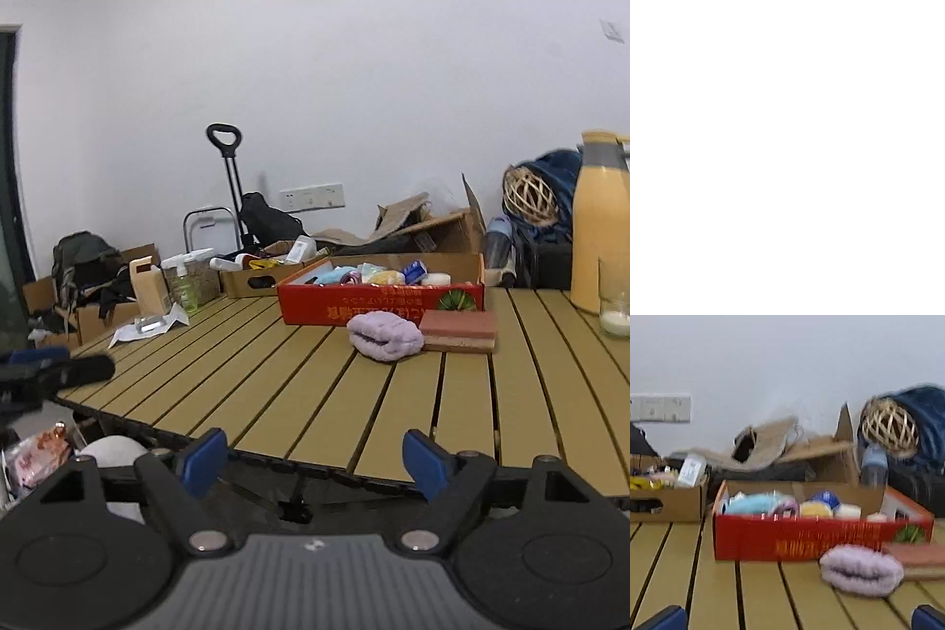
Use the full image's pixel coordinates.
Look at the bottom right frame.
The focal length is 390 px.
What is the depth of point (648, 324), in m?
1.123
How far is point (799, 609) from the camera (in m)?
0.433
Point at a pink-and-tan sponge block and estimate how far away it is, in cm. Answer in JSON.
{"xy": [928, 561], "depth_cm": 51.5}
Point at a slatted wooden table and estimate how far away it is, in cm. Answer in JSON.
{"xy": [637, 574], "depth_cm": 48.6}
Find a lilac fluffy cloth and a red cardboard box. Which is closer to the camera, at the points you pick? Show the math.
Lilac fluffy cloth: at (863, 569), depth ≈ 47.5 cm
Red cardboard box: at (803, 535), depth ≈ 55.0 cm
Comparison: 47.5 < 55.0
Answer: lilac fluffy cloth
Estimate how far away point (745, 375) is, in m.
1.234
